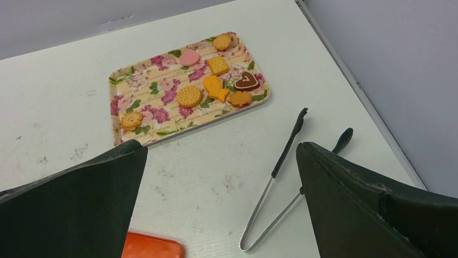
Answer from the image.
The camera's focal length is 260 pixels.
Which half, top or bottom, does the flowered tray at column 146, row 83 occupy after the frame is given a three-quarter turn anticlockwise? -> Top.
Would you be wrong to say the flowered tray at column 146, row 83 is in neither the centre nor the left of the picture? -> Yes.
